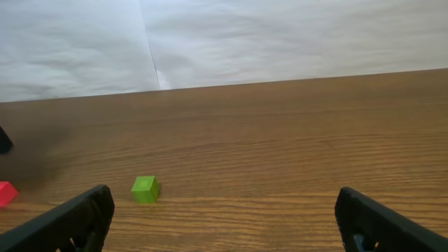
Query: What's the forward offset of the green cube from the fingertips along the tool axis? Reply in plain English.
Result: 0.134 m forward.
Query: Give the horizontal offset in the image from the fingertips to the green cube. Reply in plain English.
Result: Roughly 0.114 m to the left.
